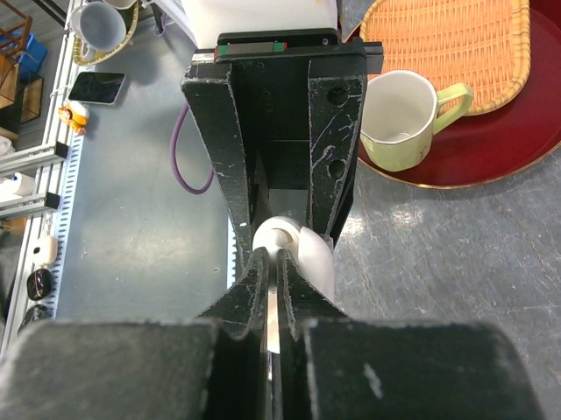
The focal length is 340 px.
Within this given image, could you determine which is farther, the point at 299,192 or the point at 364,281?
the point at 364,281

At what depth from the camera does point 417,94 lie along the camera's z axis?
351 mm

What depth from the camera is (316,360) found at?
3.3 centimetres

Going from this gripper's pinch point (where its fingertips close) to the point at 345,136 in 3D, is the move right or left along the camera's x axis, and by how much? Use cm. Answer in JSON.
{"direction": "right", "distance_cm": 2.9}

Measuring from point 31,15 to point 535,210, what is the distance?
10.911 feet

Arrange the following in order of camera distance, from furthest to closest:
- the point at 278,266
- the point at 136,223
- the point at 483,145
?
the point at 136,223 → the point at 483,145 → the point at 278,266

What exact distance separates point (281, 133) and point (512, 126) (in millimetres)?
370

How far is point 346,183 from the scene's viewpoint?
168mm

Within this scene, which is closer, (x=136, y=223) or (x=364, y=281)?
(x=364, y=281)

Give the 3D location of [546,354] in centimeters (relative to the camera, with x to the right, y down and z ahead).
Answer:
(26.9, 14.5, 34.0)

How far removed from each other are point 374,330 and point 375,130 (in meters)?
0.371

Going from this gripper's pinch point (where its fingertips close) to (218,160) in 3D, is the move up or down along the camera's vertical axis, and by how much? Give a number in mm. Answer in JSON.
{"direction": "up", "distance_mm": 43}

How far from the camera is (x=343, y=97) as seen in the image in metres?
0.131

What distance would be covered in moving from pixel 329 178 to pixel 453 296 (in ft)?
1.020

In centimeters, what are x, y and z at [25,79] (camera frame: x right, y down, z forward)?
(-167.4, -87.2, 224.3)

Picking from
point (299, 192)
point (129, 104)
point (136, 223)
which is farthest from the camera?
point (129, 104)

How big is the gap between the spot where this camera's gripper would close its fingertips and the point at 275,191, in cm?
6.3

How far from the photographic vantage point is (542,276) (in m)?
0.358

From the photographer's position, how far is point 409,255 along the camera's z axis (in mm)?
411

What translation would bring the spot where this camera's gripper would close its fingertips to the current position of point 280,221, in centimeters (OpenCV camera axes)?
(0.3, -1.6, 0.8)

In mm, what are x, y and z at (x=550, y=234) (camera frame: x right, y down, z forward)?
(293, 25, 365)

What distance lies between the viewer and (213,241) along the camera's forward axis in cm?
51.4

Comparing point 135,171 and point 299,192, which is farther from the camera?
point 135,171

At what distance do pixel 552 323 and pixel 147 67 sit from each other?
74.5 centimetres

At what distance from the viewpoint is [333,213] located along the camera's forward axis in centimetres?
15.9

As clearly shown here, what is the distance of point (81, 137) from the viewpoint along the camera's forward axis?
0.691 metres

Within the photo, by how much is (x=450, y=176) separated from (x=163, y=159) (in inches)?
17.70
